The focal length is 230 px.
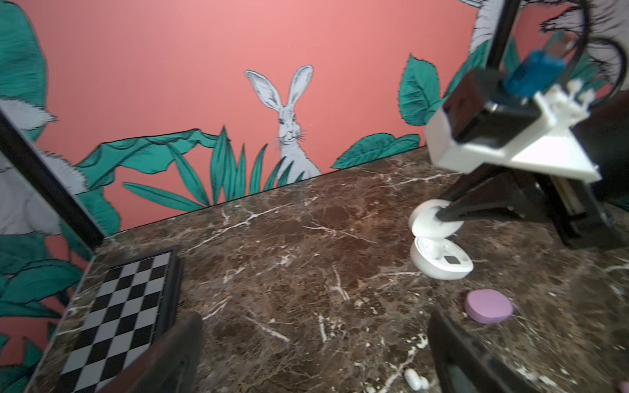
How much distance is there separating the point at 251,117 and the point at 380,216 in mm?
391

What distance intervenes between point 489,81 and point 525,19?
846 mm

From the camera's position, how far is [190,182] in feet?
1.978

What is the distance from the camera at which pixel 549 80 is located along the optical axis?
0.339ft

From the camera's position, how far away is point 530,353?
1.043 feet

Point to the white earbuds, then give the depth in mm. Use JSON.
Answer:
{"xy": [415, 379], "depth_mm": 296}

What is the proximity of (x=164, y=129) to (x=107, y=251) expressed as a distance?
0.293 m

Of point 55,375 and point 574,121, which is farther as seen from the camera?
point 55,375

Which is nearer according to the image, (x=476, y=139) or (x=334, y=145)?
(x=476, y=139)

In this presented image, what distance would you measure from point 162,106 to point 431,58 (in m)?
0.724

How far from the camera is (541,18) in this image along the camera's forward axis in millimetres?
629

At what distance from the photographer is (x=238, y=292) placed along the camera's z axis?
423 mm

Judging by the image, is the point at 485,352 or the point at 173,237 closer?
the point at 485,352

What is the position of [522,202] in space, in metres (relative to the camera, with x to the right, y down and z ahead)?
(0.142, 0.004, 0.158)

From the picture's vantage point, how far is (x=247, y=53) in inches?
19.92

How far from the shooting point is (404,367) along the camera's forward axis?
317mm

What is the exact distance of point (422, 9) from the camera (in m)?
0.585

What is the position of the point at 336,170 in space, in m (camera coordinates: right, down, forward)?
(0.070, -0.078, 0.743)
